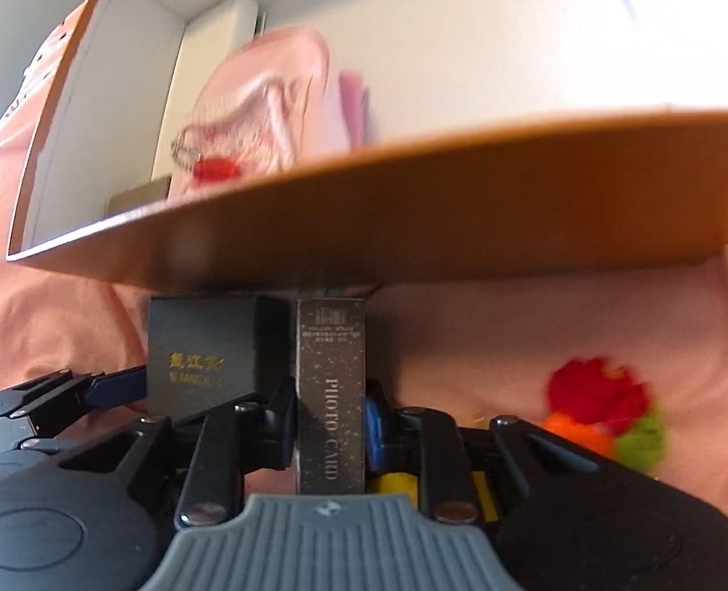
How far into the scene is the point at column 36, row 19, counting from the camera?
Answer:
roughly 88.4 centimeters
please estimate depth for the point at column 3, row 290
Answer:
roughly 23.2 centimeters
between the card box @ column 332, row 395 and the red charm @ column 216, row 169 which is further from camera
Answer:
the red charm
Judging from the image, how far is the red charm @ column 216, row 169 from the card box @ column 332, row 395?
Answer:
roughly 11.0 centimeters
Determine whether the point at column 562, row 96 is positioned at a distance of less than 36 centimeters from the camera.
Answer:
yes
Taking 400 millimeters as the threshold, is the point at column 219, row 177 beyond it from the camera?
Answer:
no
